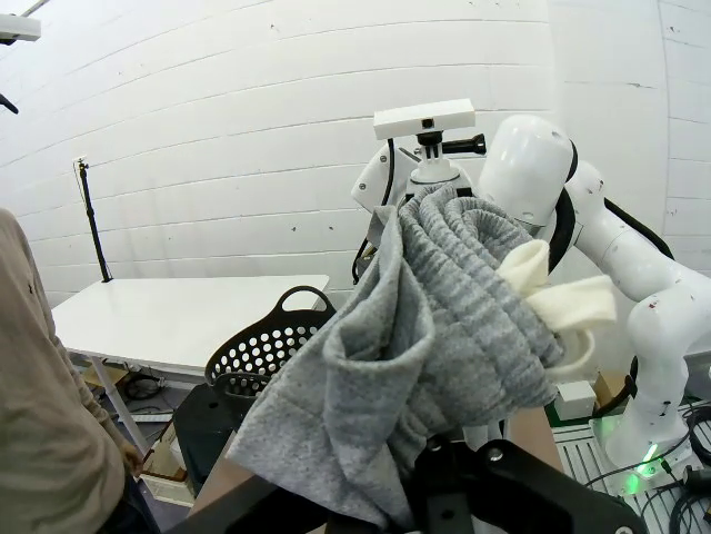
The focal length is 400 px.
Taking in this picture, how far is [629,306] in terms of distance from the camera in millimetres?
1633

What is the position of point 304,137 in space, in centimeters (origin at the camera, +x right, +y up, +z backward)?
(-20.6, 57.0, -163.4)

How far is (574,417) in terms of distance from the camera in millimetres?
1470

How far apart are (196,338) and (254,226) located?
32.16 inches

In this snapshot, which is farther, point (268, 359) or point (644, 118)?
point (644, 118)

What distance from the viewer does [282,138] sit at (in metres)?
1.644

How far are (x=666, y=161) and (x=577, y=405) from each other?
1212 mm

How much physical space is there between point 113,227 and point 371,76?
4.914 feet

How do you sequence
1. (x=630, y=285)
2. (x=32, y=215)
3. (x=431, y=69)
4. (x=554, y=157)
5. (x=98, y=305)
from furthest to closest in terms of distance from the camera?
1. (x=32, y=215)
2. (x=431, y=69)
3. (x=98, y=305)
4. (x=630, y=285)
5. (x=554, y=157)

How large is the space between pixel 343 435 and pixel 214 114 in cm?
182.2

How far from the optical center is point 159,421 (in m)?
1.951

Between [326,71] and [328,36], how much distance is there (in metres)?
0.161

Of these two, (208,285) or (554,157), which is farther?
(208,285)

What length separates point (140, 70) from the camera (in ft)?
5.189

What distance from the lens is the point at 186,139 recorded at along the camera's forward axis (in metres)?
1.676

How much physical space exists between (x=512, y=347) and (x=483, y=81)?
5.579ft

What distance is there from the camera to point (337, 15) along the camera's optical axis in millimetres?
1458

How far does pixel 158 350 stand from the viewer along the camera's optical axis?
100.5 cm

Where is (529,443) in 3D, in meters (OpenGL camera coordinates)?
(0.306, -0.298, -0.609)

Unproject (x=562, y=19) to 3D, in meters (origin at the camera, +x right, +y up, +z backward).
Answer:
(0.904, 1.089, -1.323)

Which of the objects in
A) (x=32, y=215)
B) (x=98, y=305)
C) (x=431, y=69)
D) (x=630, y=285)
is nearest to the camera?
(x=630, y=285)

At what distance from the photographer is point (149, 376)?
2304 millimetres
